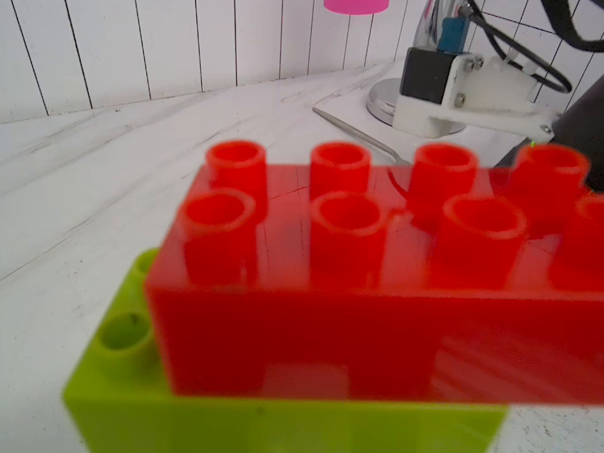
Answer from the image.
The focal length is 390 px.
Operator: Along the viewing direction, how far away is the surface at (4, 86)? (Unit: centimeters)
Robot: About 43.9 centimeters.
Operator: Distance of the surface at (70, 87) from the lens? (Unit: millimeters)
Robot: Estimated at 476 millimeters.
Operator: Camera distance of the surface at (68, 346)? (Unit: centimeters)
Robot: About 23.3 centimeters.
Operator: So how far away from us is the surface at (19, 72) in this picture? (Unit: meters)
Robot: Its depth is about 0.441 meters.
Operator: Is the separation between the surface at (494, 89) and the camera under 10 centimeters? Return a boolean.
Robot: False
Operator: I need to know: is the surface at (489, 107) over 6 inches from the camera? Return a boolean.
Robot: True
